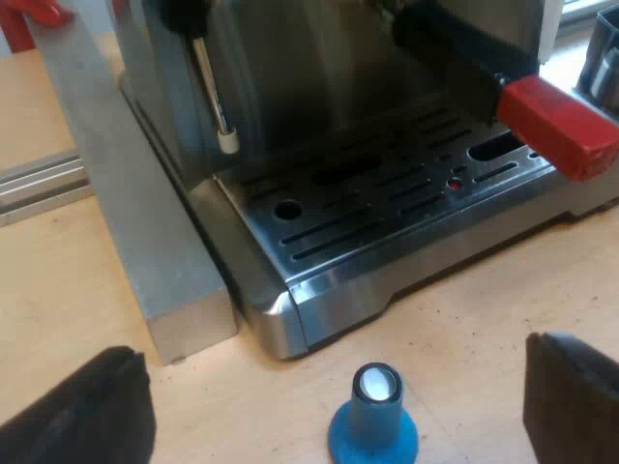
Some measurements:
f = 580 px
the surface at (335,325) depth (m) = 0.36
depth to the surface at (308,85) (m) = 0.40
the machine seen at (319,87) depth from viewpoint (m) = 0.41
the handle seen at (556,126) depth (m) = 0.22
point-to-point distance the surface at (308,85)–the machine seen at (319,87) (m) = 0.01
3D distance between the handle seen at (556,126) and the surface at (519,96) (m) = 0.02
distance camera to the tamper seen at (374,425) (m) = 0.30
